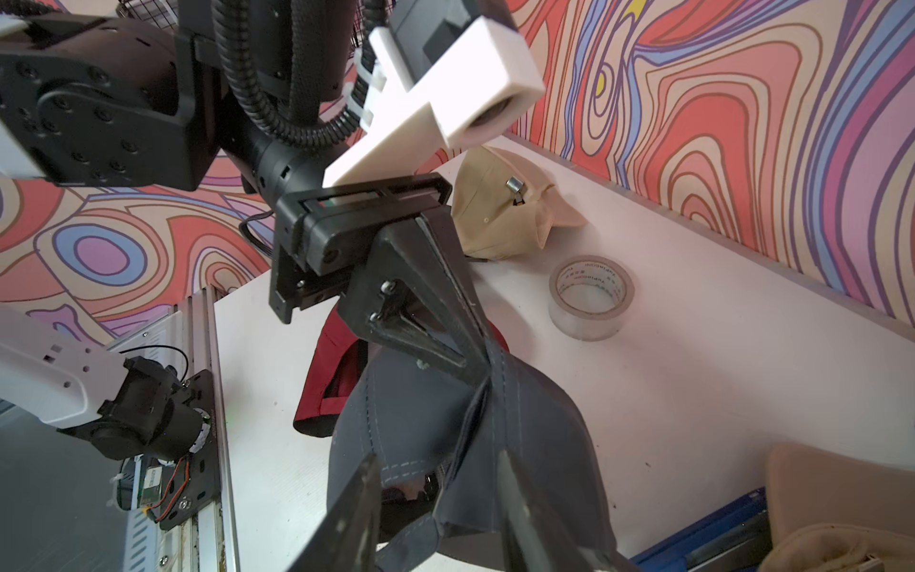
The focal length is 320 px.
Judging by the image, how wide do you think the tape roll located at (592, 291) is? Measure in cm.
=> 9.4cm or so.
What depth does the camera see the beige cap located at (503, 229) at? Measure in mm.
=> I'd estimate 442mm.
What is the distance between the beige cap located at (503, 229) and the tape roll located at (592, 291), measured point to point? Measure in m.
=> approx 0.152m
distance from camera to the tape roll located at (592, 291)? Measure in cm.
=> I'd say 45.5cm.
